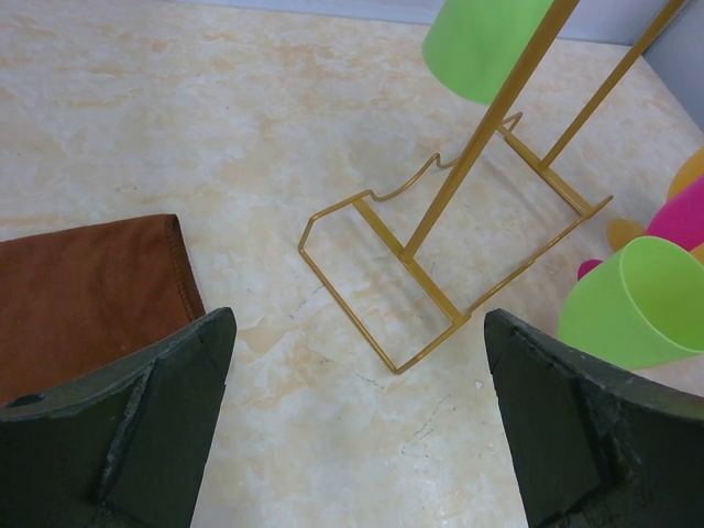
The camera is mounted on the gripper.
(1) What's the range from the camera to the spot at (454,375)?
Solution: 39.1 centimetres
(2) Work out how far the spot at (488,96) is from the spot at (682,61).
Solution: 74.9 centimetres
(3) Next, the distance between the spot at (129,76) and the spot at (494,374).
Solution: 50.1 centimetres
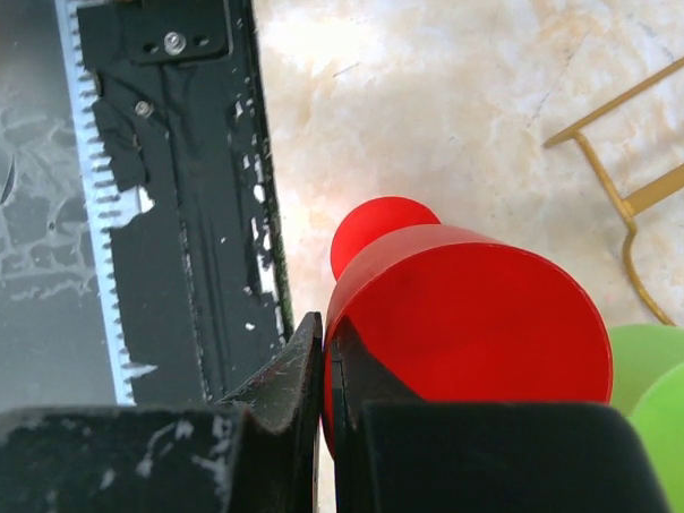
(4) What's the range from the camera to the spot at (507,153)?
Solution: 30.7 centimetres
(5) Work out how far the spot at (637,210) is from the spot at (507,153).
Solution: 8.8 centimetres
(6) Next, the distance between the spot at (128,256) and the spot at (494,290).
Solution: 25.9 centimetres
